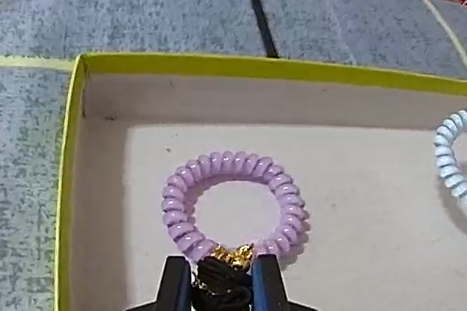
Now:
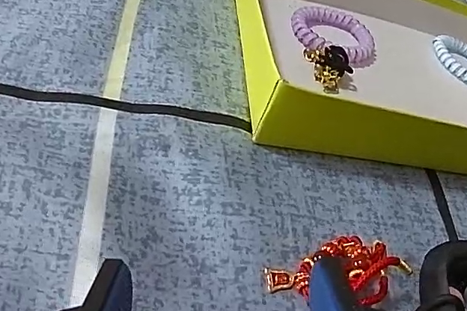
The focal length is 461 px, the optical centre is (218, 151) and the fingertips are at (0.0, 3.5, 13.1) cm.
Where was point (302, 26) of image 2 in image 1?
[177, 216]
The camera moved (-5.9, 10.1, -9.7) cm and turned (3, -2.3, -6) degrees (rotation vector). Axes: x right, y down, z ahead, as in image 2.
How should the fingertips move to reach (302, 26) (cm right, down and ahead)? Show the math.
In image 1: (177, 216)
Lens distortion: small
Corrected for the turn = (177, 216) rotated by (-3, 2.3, 6) degrees = (187, 237)
Disparity in y = 237 - 26 = 211 px
Pixels from centre = 237 - 151 = 86 px
Depth = (focal length · move down - pixels from centre · move ahead) / disparity = (461 · 10.1 - 86 · (-9.7)) / 211 = (4656.1 - (-834.2)) / 211 = 5490.3 / 211 = 26.0 cm
Right of the camera ≈ 5.0 cm
Down from the camera ≈ -7.3 cm
From the fingertips = (right, down, depth) - fingertips = (5.0, -7.3, 26.0) - (0.0, 3.5, 13.1) = (5.0, -10.8, 12.9) cm
Between the fingers? no
